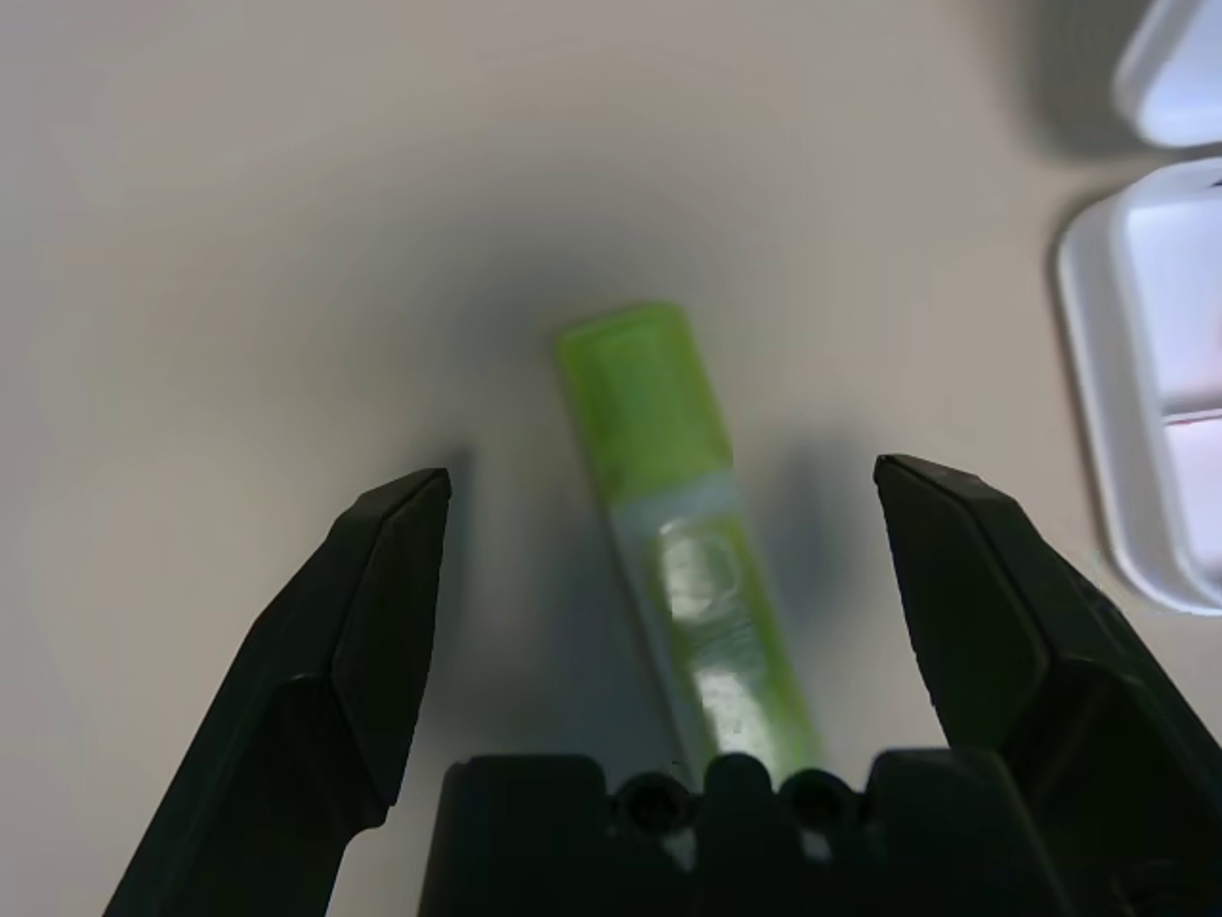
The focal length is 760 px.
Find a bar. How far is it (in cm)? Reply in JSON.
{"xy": [669, 518], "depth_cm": 14.0}
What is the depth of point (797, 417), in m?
0.150
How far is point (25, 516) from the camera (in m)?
0.138
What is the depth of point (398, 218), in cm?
15.0
